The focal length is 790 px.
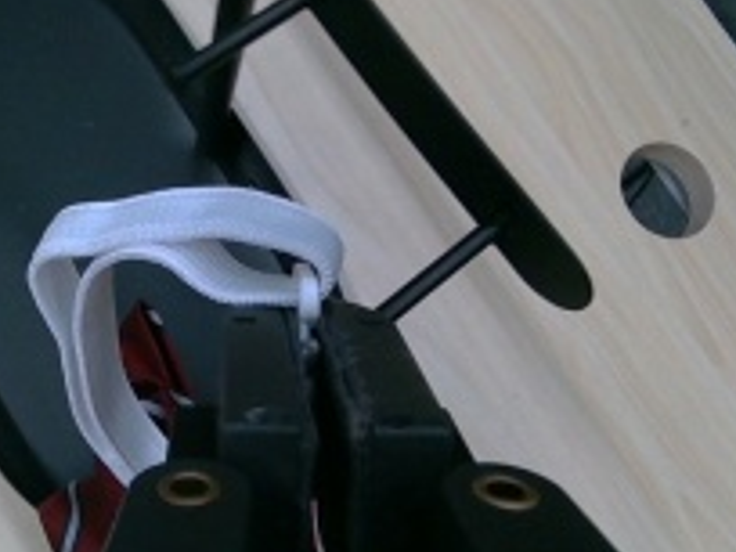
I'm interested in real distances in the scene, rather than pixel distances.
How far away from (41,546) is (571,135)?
31.0cm

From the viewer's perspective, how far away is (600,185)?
1.336 ft

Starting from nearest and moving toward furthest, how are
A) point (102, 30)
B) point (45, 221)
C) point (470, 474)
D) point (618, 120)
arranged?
point (470, 474), point (45, 221), point (102, 30), point (618, 120)

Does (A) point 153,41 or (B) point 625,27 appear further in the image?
(B) point 625,27

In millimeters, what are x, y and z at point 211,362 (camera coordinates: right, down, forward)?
(-66, 36, 323)

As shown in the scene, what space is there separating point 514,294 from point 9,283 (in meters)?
0.228

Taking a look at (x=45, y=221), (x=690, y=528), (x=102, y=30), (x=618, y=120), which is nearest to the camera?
(x=45, y=221)

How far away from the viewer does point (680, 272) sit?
408mm

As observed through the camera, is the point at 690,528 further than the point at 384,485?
Yes

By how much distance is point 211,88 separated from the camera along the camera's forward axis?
0.292 metres

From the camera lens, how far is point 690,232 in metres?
0.419

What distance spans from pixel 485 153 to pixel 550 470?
0.760ft

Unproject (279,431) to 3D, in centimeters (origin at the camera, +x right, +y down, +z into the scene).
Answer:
(-0.9, 1.5, 7.5)

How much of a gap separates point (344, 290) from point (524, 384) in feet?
0.302

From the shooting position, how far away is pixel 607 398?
15.03 inches

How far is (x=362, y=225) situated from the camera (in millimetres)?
367

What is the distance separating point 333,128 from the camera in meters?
0.374

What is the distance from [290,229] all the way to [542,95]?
31.8 cm

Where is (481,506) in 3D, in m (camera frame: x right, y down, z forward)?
(0.009, 0.020, 0.069)

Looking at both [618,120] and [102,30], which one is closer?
[102,30]

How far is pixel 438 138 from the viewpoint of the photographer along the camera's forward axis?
0.181 metres

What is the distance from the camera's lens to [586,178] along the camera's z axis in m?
0.406

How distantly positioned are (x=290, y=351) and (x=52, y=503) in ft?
0.809
